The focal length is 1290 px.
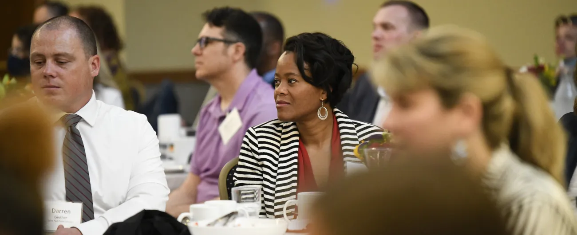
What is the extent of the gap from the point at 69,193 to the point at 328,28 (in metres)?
11.5

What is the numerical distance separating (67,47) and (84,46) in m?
0.13

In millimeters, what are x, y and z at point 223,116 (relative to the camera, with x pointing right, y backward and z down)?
(-374, -7355, -6)

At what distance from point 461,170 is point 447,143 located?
0.26m

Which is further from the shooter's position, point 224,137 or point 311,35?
point 224,137

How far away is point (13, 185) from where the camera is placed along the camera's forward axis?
1610 millimetres

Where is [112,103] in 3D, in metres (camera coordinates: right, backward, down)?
(-1.21, -8.82, -0.10)

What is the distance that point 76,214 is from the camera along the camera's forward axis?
13.3 ft

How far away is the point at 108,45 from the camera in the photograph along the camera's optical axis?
1068 cm

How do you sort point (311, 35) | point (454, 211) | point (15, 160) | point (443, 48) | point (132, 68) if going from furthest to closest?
1. point (132, 68)
2. point (311, 35)
3. point (443, 48)
4. point (15, 160)
5. point (454, 211)

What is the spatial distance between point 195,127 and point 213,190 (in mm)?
4702

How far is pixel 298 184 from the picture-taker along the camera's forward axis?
16.1 ft

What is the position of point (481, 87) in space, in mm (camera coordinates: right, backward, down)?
(406, -2705, -64)

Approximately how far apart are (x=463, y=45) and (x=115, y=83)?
296 inches

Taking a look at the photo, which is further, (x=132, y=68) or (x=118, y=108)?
(x=132, y=68)

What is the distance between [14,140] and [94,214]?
2.84 meters

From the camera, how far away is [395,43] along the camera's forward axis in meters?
2.82

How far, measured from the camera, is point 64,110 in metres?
4.74

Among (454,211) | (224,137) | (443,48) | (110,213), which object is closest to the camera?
(454,211)

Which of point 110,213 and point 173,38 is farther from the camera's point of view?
point 173,38

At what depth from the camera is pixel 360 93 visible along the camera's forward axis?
30.3 ft

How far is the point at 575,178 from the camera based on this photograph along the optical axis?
434 cm

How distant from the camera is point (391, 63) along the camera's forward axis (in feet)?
8.71
